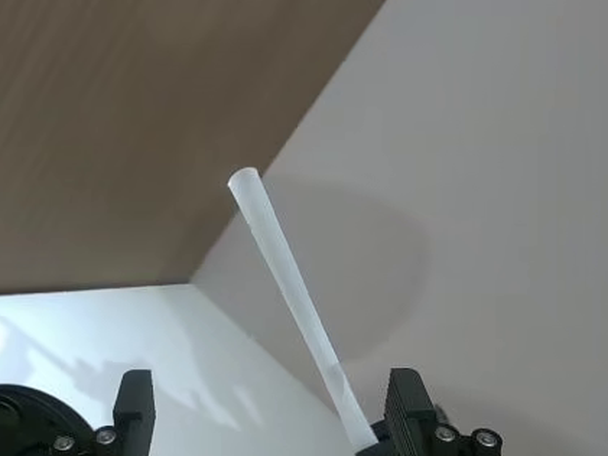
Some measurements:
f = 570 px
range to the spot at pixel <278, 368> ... 0.777 m
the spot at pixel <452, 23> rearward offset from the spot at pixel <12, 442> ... 0.494 m
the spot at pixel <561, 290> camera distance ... 0.672 m
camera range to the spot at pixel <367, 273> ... 0.751 m
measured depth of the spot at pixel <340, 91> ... 0.761 m
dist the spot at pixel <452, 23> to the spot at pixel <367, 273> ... 0.318 m
